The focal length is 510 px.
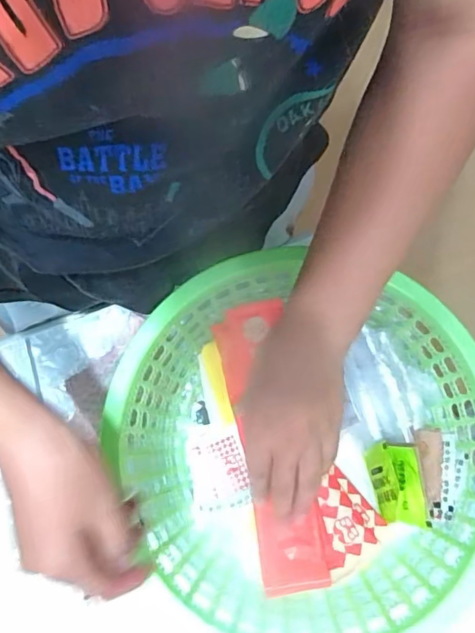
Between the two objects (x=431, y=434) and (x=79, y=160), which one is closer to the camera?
(x=79, y=160)

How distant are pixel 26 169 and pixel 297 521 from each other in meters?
0.35

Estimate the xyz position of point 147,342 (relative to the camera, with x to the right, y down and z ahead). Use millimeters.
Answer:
(-78, 23, 449)

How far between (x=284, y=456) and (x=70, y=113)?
0.30 metres

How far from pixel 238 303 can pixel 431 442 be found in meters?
0.22

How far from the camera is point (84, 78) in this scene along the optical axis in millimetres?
202

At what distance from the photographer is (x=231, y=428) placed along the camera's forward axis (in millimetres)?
495

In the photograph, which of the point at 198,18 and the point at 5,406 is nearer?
the point at 198,18

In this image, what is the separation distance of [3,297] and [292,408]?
0.29 m

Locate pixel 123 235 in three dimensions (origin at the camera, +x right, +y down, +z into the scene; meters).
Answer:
(-0.075, -0.053, 0.333)

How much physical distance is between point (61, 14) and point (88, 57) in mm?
18

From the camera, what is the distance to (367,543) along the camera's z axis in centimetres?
45.2

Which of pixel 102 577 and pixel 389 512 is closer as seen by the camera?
pixel 102 577

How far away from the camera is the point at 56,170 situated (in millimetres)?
274

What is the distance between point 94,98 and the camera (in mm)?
213

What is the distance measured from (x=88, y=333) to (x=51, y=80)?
390 millimetres

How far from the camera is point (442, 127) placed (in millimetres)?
309

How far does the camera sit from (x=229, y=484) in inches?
19.01

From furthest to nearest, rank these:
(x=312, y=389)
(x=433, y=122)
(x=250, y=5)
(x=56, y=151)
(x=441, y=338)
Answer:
(x=441, y=338) > (x=312, y=389) > (x=433, y=122) > (x=56, y=151) > (x=250, y=5)

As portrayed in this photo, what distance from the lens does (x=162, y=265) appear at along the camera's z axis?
39.1 cm

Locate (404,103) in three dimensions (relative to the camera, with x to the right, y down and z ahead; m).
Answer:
(0.105, -0.134, 0.308)

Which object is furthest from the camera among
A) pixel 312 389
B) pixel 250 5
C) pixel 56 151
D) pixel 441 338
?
pixel 441 338

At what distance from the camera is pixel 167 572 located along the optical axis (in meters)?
0.41
